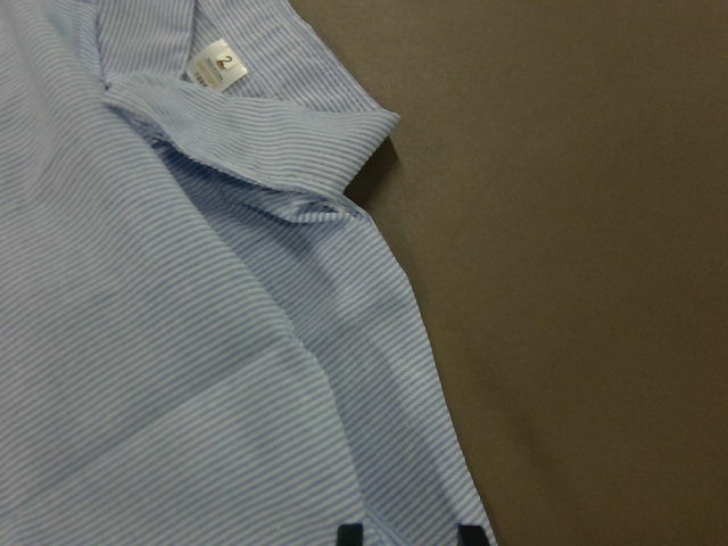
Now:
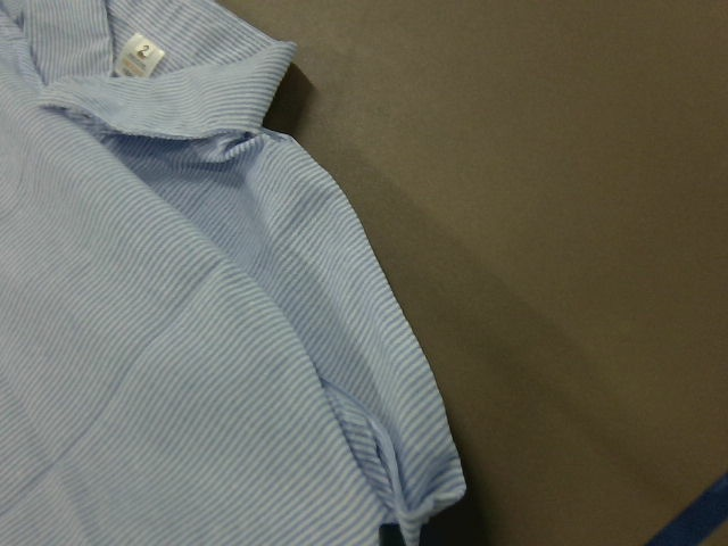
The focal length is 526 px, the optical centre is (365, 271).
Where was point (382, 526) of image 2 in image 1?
out of view
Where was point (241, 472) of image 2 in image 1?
out of view
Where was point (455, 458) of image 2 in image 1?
out of view
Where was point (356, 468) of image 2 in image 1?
out of view
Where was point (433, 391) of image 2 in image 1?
out of view
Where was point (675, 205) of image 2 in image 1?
out of view
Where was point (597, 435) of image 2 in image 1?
out of view
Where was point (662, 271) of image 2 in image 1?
out of view
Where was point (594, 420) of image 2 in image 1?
out of view
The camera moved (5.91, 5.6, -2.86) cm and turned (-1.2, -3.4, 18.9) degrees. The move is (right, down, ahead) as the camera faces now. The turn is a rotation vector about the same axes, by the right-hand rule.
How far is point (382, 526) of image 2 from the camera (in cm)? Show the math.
In image 1: out of view, so can't triangulate
Estimated depth ~ 15.8 cm
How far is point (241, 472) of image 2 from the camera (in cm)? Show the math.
In image 1: out of view, so can't triangulate
Estimated depth ~ 16.9 cm
